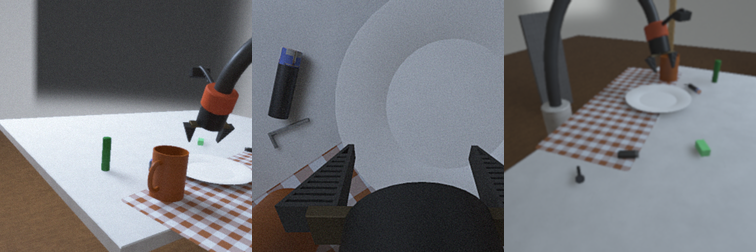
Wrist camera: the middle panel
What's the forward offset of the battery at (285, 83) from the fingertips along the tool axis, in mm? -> 84 millimeters
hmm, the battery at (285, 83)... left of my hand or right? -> left
